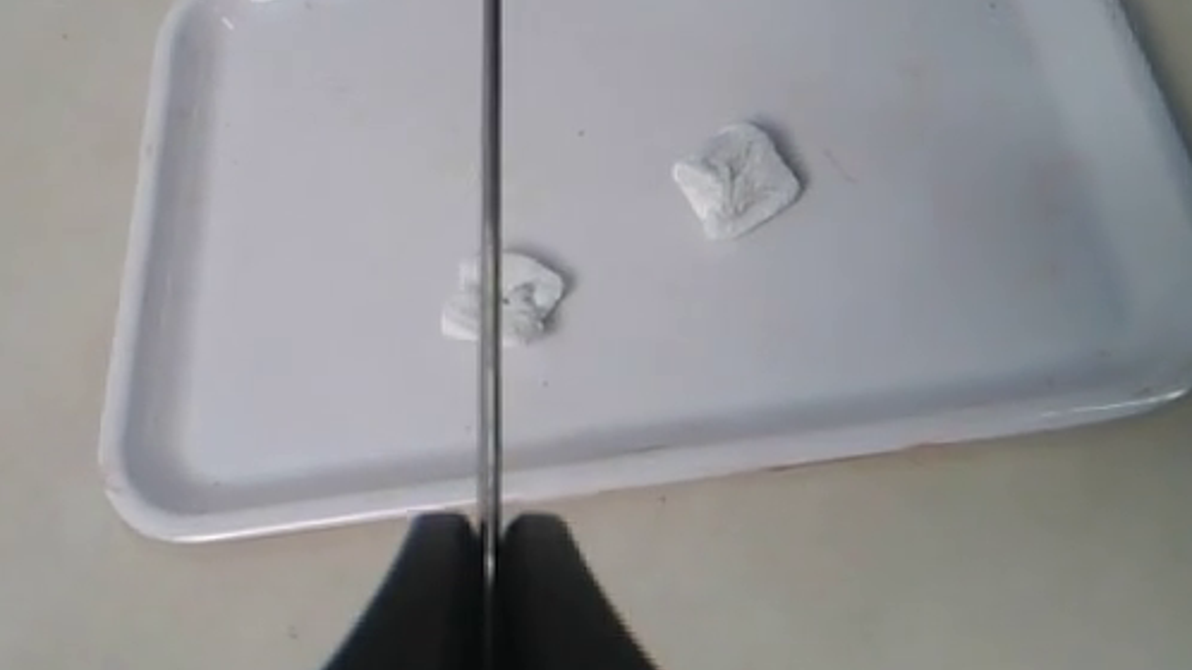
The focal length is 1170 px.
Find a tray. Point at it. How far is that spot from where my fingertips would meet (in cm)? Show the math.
Where the fingertips would meet: at (496, 599), depth ≈ 12.0 cm
Tray: at (317, 99), depth ≈ 34.6 cm
Ahead = object depth − fingertip depth = 34.6 − 12.0 = 22.6 cm
Right of the fingertips ≈ -4.9 cm
Down from the fingertips ≈ -8.6 cm
Straight-line distance = √(ahead² + right² + down²) = √(22.6² + (-4.9)² + (-8.6)²) = 24.7 cm
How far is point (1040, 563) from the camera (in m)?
0.24
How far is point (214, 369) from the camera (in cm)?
30.7
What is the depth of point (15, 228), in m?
0.35
